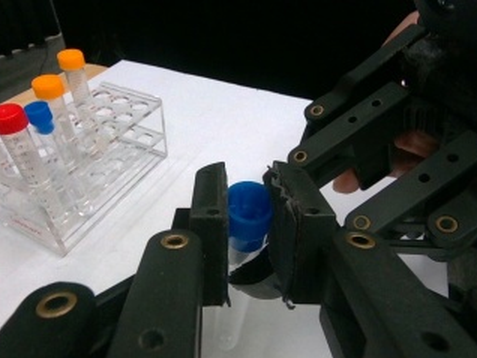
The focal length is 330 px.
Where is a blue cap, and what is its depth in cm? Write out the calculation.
Position in the image: (38, 108)
Edge pixels: (33, 102), (48, 132)
Apparent size = sqrt((48 - 33)^2 + (132 - 102)^2) = 34 px
True size ≈ 2.3 cm
Distance from the camera = focal length * true size / apparent size = 330 * 2.3 / 34 = 22.3 cm
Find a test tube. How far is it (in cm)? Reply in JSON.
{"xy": [6, 116], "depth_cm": 19.6}
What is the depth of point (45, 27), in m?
2.237
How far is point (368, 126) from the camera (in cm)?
12.4
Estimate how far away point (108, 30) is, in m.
1.382
